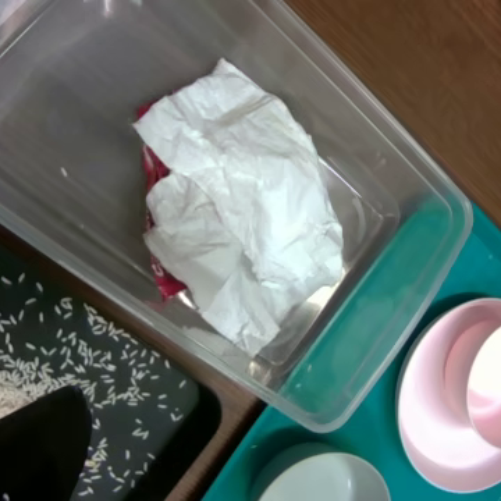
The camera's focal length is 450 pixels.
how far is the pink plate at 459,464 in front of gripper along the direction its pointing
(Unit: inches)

9.2 inches

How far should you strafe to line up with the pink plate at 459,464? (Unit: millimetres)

Right 149 millimetres

